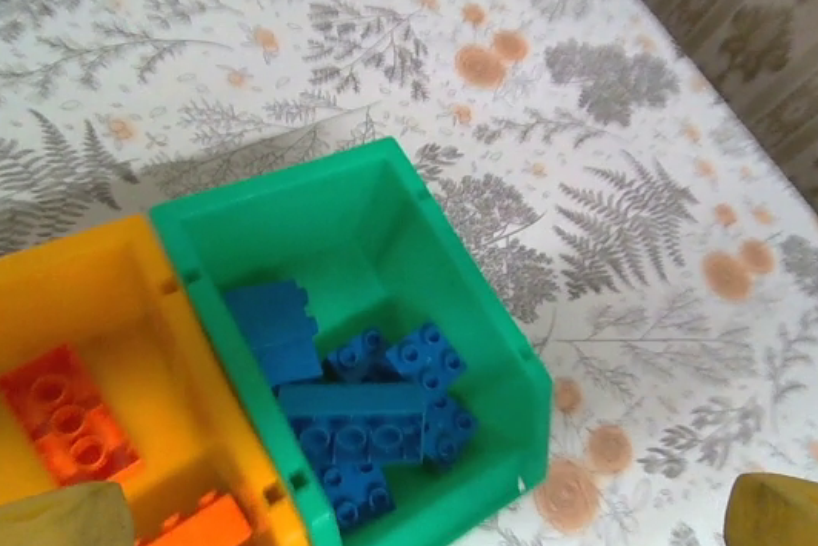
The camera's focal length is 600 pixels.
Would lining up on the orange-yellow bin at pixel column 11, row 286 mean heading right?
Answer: No.
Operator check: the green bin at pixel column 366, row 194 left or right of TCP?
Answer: left
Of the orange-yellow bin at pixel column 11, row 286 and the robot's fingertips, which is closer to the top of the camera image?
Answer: The orange-yellow bin at pixel column 11, row 286.
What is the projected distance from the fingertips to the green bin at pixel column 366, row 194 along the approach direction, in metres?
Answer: 0.228
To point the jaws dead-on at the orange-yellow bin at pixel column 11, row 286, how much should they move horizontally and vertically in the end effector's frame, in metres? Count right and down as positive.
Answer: -0.150, 0.023
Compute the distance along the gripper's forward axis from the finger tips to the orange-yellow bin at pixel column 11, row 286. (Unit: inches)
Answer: 4.9
